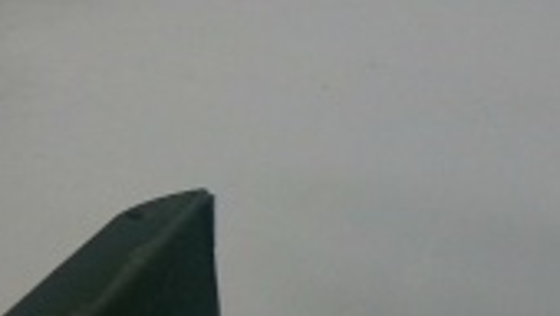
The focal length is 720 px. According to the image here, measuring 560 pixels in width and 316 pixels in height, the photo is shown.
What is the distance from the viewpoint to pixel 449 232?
159 millimetres

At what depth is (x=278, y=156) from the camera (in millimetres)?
189

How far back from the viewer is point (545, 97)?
6.87 inches

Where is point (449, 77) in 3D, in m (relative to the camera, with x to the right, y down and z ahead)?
(0.046, -0.022, 0.188)

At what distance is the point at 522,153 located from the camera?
0.546 ft

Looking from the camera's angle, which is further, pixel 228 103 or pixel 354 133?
pixel 228 103

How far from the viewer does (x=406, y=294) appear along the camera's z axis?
0.15 m

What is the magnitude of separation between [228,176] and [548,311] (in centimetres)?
8.8

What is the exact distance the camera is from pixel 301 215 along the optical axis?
0.17 meters

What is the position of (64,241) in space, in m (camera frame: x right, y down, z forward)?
(-0.052, 0.021, 0.192)

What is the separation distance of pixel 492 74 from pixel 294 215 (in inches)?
2.53

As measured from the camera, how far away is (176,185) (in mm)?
193

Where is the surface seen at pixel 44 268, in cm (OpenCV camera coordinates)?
(-5.5, 2.7, 18.8)

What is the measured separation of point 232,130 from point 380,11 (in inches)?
2.23

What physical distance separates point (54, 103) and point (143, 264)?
0.16 metres

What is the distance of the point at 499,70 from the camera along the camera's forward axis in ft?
0.60

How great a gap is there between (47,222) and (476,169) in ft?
0.36

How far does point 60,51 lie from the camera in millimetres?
243

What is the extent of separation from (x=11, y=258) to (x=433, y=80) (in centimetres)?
11.6
